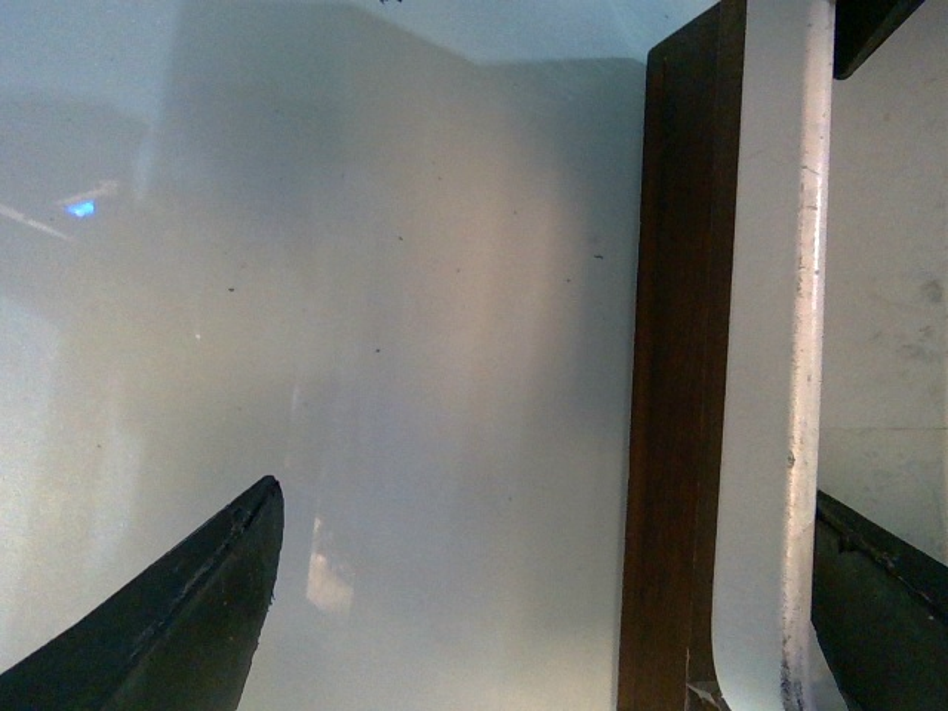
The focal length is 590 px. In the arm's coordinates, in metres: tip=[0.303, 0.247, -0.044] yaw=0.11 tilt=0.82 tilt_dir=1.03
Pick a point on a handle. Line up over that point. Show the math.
Handle: at (770, 372)
Where the gripper would land: (291, 451)
Gap right in the picture ≈ 0.019 m
Gap up in the picture ≈ 0.020 m
Picture right, in the arm's axes = (cos(yaw), sin(yaw)) = (cos(0.11), sin(0.11)) = (0.994, 0.110)
Picture up, in the arm's axes = (-sin(yaw), cos(yaw)) = (-0.110, 0.994)
Move = gap right × picture right + gap up × picture up = 0.019 × (0.994, 0.110) + 0.020 × (-0.110, 0.994) = (0.017, 0.022) m
Target = tip + move = (0.303, 0.247) + (0.017, 0.022) = (0.320, 0.269) m
Length of the move = √(0.017² + 0.022²) = 0.028 m
Lined up before the move (within 0.02 m)? 0.028 ≥ 0.02, so no
